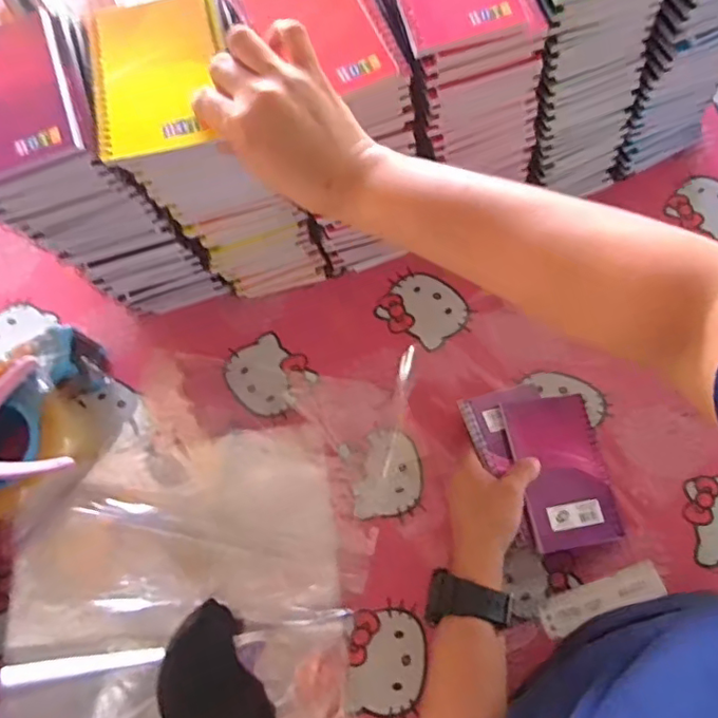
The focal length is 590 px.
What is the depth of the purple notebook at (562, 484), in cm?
51.7
